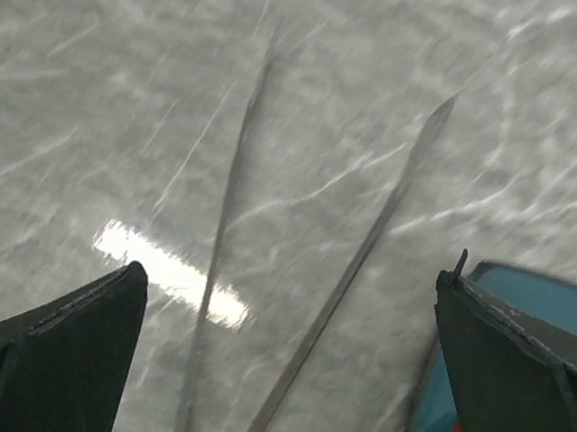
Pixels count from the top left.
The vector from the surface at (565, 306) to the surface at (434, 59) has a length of 17.6 cm.
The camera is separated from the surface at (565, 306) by 28.0 cm.
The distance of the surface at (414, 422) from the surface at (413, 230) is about 10.7 cm.
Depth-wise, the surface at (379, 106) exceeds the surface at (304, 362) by 5.1 cm.
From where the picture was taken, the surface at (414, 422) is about 24.9 cm away.
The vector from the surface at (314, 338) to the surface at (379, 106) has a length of 14.9 cm.
